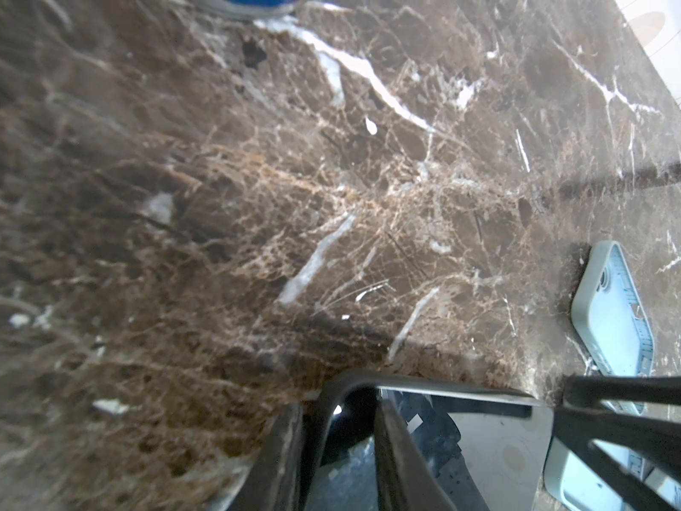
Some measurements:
In terms of distance to the camera, between the surface at 438,478 and the surface at 56,270 the larger belongs to the surface at 438,478.
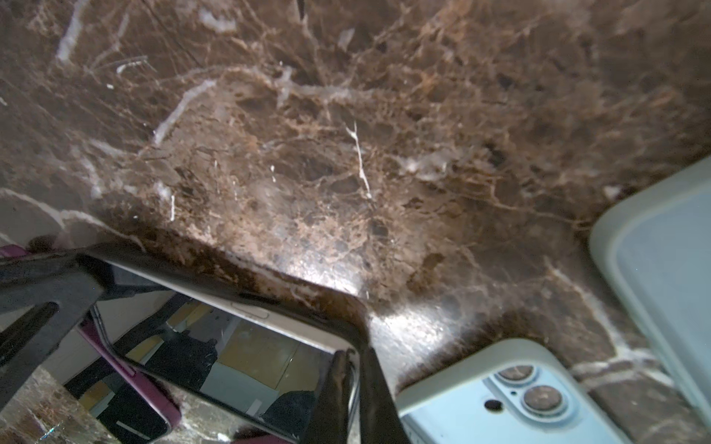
In terms of distance to the camera, between the surface at 368,402 and the surface at 119,90 the larger belongs to the surface at 119,90.
